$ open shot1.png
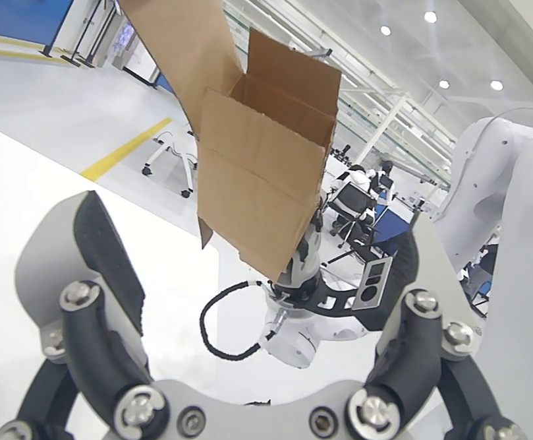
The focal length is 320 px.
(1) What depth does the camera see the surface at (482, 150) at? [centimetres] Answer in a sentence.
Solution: It's roughly 44.3 cm from the lens.
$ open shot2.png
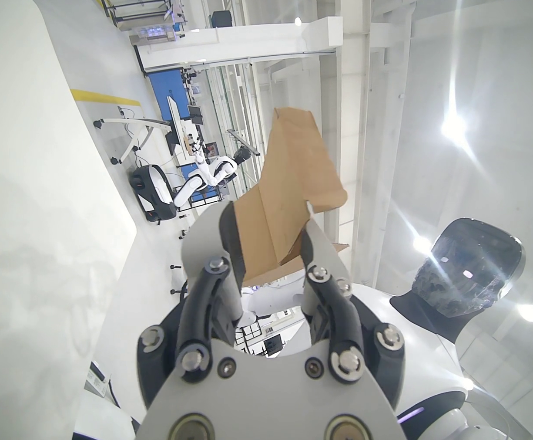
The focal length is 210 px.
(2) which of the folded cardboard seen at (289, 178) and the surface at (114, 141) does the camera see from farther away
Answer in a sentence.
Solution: My answer is the surface at (114, 141).
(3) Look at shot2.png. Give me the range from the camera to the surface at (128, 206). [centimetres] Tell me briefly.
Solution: Roughly 239.3 cm from the viewpoint.
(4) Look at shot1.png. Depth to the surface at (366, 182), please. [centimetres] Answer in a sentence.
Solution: That's 409.8 cm.
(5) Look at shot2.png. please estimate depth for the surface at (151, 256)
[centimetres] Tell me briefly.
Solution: Estimated at 260.4 cm.
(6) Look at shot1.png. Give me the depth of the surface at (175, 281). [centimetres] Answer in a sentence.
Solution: The surface at (175, 281) sits about 58.8 cm away.
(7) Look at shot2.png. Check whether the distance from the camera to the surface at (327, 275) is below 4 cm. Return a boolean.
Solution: false
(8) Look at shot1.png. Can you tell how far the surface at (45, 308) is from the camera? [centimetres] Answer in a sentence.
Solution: That's 7.9 cm.
